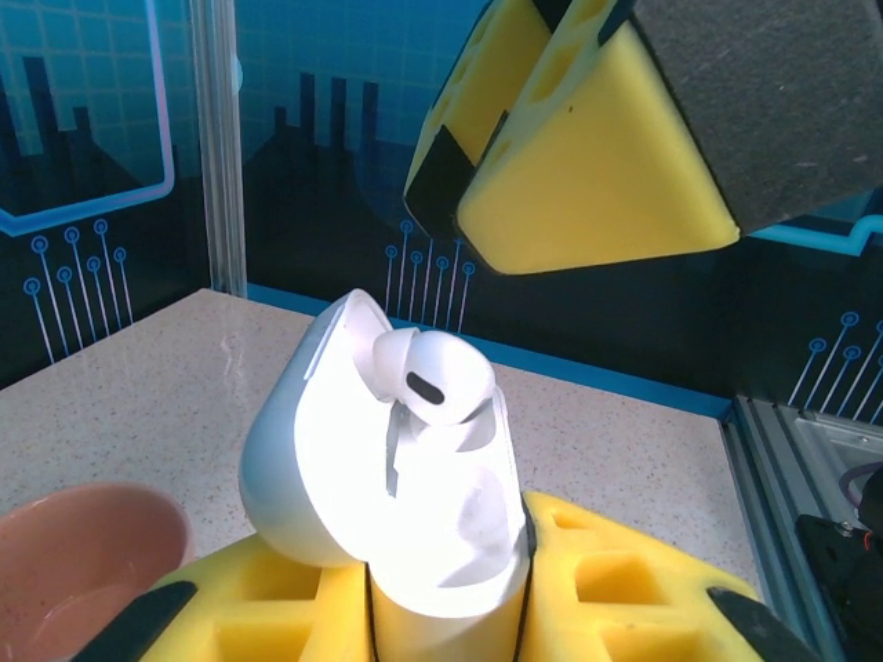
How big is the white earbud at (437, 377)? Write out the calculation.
Physical span ≈ 2.0 cm
Edge pixels: (376, 342), (482, 403)
Span in the image = √((482 - 376)² + (403 - 342)²) = 122 px
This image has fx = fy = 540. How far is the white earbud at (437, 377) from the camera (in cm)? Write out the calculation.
Depth = focal length × physical span / span in the image = 540 × 2.0 / 122 = 8.9 cm
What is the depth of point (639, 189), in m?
0.08
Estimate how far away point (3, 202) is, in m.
0.50
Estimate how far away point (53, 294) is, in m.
0.56
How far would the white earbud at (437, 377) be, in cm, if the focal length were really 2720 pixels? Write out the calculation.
Depth = focal length × physical span / span in the image = 2720 × 2.0 / 122 = 44.6 cm
